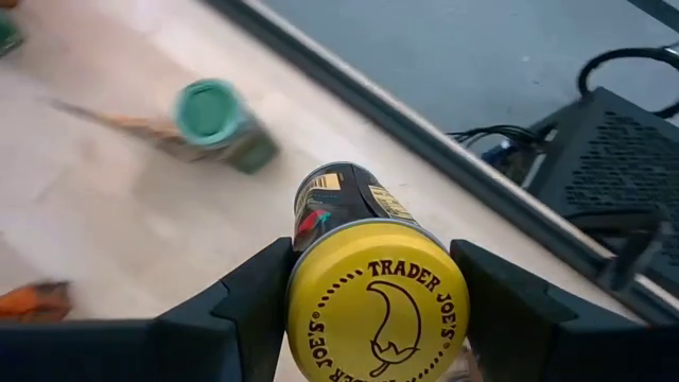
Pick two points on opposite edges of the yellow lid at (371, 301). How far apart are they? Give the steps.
True size ≈ 4.3 cm
Opposite edges: (289, 301), (468, 301)
Apparent size = 468 - 289 = 179 px
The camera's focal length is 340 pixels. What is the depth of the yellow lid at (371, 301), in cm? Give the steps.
Distance from the camera = focal length · true size / apparent size = 340 · 4.3 / 179 = 8.2 cm
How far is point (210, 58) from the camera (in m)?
0.337
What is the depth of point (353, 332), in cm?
8.0
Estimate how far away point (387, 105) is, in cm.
31.0
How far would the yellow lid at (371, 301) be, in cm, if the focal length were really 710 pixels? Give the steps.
Distance from the camera = focal length · true size / apparent size = 710 · 4.3 / 179 = 17.1 cm
